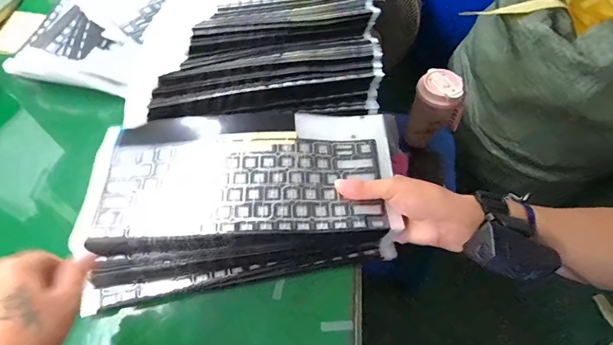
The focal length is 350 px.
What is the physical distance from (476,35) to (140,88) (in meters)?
0.827

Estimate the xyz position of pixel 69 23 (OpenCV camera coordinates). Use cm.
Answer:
(-34.0, -21.4, 50.8)

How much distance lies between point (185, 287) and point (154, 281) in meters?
0.031

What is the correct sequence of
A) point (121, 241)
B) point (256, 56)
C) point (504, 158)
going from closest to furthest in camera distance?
1. point (121, 241)
2. point (256, 56)
3. point (504, 158)

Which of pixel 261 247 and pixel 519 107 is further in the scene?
pixel 519 107

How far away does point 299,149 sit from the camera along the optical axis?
0.380 m

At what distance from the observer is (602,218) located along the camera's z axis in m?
0.315

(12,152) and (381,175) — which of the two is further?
(12,152)

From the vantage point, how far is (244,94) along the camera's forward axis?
44.3 cm

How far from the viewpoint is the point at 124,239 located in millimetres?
340

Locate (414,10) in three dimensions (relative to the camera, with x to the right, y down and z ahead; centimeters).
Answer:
(25.4, -38.3, 83.7)

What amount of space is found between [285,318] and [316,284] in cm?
4.6

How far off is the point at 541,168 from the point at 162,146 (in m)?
0.817

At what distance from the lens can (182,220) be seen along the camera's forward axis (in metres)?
0.345

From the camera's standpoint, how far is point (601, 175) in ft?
2.418

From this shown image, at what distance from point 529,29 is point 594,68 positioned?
5.35 inches

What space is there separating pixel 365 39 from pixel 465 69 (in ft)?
1.744

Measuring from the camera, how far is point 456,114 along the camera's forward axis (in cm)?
71.7

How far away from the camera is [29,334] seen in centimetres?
19.9

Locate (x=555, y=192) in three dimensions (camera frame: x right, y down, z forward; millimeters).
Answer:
(592, 48, 842)

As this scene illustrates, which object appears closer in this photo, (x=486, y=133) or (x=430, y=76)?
(x=430, y=76)

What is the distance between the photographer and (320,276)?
37.0 cm

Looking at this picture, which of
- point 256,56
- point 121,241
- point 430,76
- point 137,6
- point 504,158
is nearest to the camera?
point 121,241
